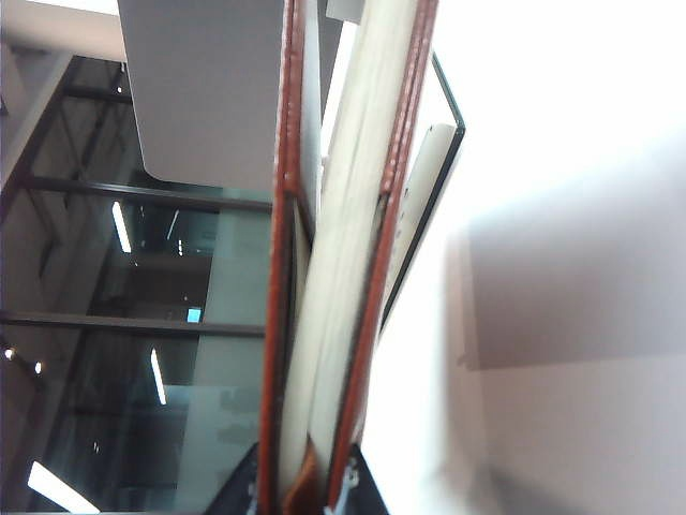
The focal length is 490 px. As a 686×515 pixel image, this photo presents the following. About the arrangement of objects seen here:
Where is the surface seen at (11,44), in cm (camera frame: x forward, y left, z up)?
(350.9, 244.4, 152.9)

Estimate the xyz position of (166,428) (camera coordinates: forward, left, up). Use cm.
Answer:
(300.4, 111.9, -105.8)

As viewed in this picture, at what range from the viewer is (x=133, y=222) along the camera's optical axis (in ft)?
12.340

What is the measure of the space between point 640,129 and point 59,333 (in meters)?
3.753

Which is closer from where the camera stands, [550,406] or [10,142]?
[550,406]

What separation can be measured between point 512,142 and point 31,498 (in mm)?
3482

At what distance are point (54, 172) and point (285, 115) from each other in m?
4.420

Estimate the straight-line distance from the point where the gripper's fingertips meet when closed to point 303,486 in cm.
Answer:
1.2

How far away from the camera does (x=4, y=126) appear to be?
357.6 centimetres

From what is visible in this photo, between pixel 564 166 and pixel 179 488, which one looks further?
pixel 179 488

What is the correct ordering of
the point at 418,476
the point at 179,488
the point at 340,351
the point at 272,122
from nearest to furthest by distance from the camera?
the point at 340,351 < the point at 418,476 < the point at 272,122 < the point at 179,488

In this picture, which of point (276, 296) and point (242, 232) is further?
point (242, 232)

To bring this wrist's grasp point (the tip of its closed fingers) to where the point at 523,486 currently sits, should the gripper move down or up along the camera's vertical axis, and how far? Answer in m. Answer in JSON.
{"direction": "down", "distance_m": 0.060}

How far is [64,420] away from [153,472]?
2.214 ft

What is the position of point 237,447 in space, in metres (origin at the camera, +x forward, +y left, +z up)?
(2.962, 0.676, -1.160)

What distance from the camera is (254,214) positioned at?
12.611 ft

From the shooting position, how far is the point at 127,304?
3.420 m

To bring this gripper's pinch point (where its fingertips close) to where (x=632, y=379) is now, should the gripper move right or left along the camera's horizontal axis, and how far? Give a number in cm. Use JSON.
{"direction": "right", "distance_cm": 9.8}

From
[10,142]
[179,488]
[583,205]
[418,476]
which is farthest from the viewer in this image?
[10,142]

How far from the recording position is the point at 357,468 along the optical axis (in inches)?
3.48

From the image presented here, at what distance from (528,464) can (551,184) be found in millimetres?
117

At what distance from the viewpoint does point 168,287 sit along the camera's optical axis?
11.482 ft

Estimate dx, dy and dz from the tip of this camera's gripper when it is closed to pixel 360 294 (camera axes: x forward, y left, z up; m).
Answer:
(-0.013, -0.011, 0.031)

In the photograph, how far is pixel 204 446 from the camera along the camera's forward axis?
2.957 metres

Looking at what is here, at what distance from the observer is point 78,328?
3.290m

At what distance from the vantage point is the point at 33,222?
351.6 centimetres

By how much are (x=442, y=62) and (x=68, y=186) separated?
161.58 inches
